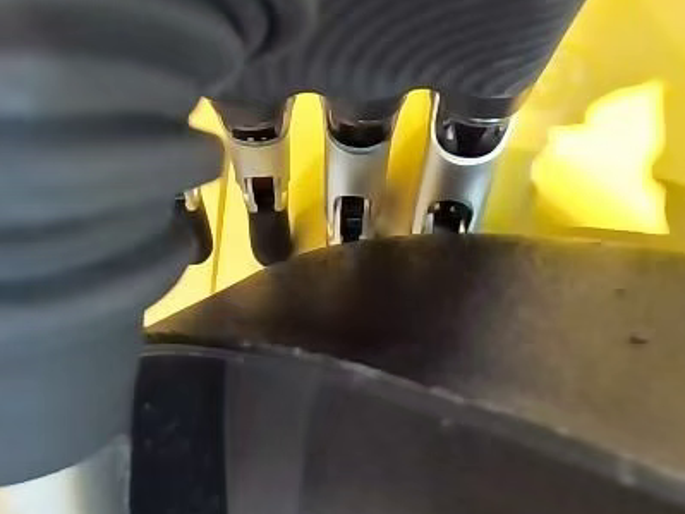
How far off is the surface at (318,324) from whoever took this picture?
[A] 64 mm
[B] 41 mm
A
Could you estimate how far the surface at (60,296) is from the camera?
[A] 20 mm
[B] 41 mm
B
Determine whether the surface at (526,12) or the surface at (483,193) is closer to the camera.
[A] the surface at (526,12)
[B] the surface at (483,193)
A
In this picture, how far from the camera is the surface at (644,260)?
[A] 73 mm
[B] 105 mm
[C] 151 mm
A
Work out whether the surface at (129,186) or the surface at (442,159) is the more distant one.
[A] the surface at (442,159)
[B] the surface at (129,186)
A
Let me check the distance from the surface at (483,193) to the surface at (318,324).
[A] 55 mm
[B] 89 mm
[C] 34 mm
A
